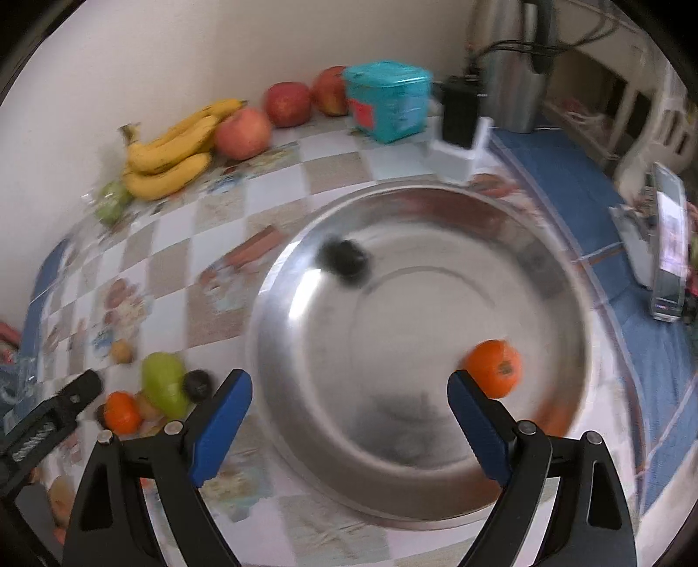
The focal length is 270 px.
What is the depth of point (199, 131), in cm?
26.0
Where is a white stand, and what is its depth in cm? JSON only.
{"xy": [456, 163], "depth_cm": 22.3}
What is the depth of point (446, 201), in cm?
19.3
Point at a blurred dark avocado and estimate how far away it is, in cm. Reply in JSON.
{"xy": [344, 261], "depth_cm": 19.0}
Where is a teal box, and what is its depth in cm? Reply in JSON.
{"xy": [388, 100], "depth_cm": 21.8}
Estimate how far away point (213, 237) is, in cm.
24.3
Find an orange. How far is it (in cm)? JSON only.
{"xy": [495, 368], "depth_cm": 13.1}
